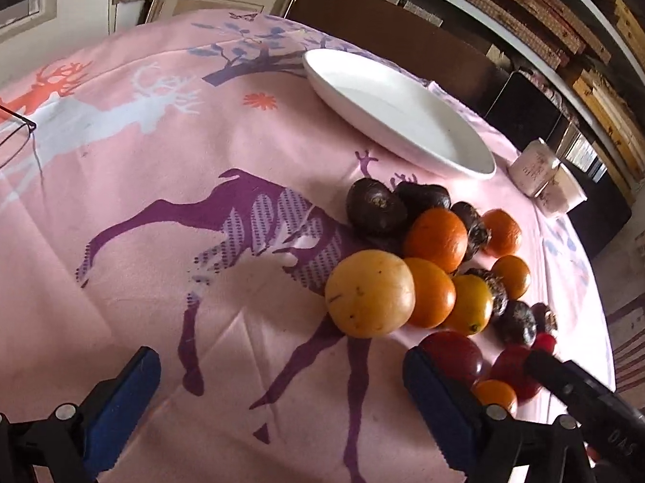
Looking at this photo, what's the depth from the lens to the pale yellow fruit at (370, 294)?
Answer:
about 12.0 centimeters
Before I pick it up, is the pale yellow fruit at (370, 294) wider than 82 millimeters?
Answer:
no
